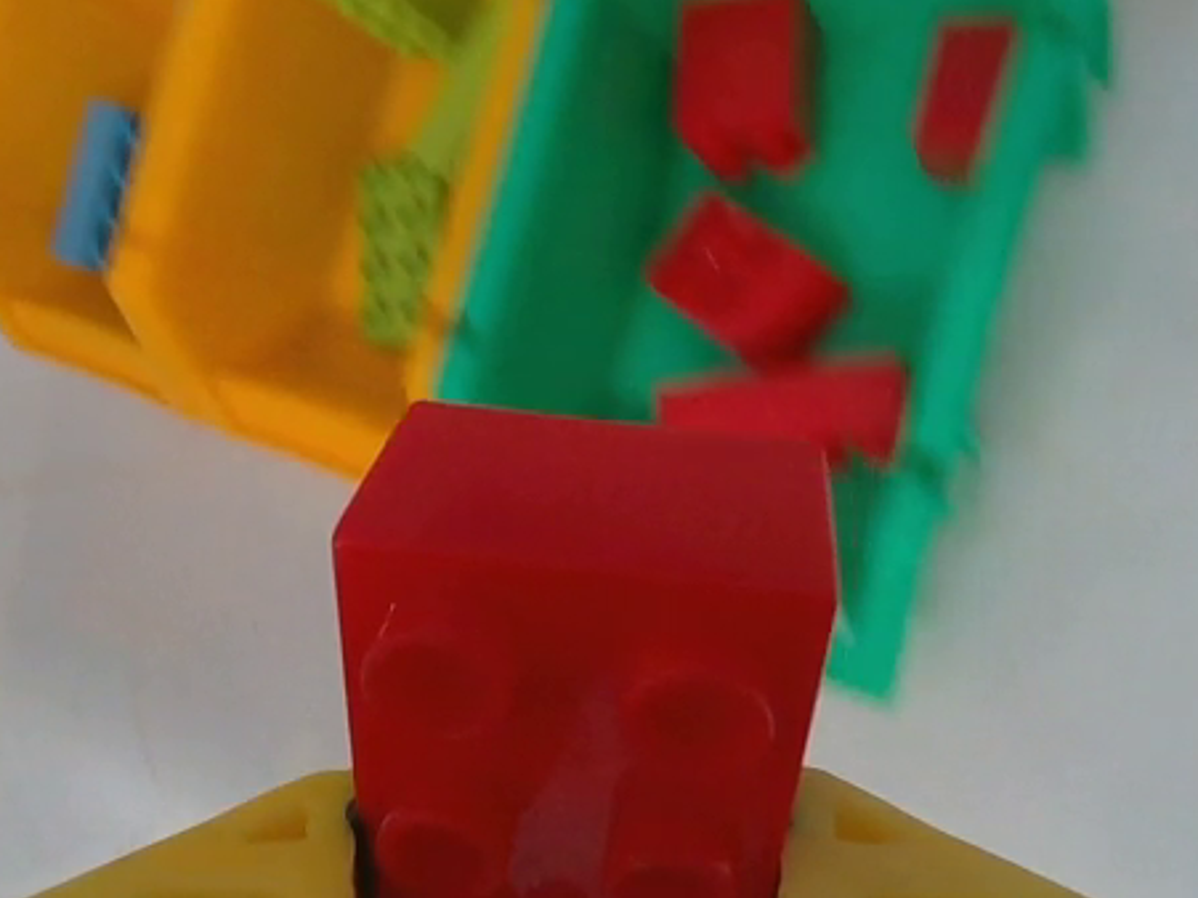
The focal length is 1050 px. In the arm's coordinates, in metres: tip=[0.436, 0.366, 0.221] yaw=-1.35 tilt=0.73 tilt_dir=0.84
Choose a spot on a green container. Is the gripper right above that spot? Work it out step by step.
Green container: pixel (872, 623)
Spot straight below the gripper: (565, 835)
Offset right in the image ≈ -0.002 m
Offset up in the image ≈ 0.013 m
Image right, in the arm's axes = (cos(yaw), sin(yaw)) = (cos(-1.35), sin(-1.35)) = (0.219, -0.976)
Image up, in the arm's axes = (-sin(yaw), cos(yaw)) = (0.976, 0.219)
Move = offset right × image right + offset up × image up = -0.002 × (0.219, -0.976) + 0.013 × (0.976, 0.219) = (0.012, 0.005) m
Goal = tip + move = (0.436, 0.366) + (0.012, 0.005) = (0.448, 0.371) m
Length of the move = √(0.012² + 0.005²) = 0.013 m
Lined up (within 0.02 m)? 0.013 < 0.02, so yes
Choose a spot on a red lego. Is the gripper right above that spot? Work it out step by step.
Red lego: pixel (585, 705)
Spot straight below the gripper: (565, 835)
Offset right in the image ≈ 0.014 m
Offset up in the image ≈ 0.014 m
Image right, in the arm's axes = (cos(yaw), sin(yaw)) = (cos(-1.35), sin(-1.35)) = (0.219, -0.976)
Image up, in the arm's axes = (-sin(yaw), cos(yaw)) = (0.976, 0.219)
Move = offset right × image right + offset up × image up = 0.014 × (0.219, -0.976) + 0.014 × (0.976, 0.219) = (0.017, -0.011) m
Goal = tip + move = (0.436, 0.366) + (0.017, -0.011) = (0.453, 0.355) m
Length of the move = √(0.017² + (-0.011)²) = 0.02025 m
Lined up (within 0.02 m)? 0.02025 ≥ 0.02, so no
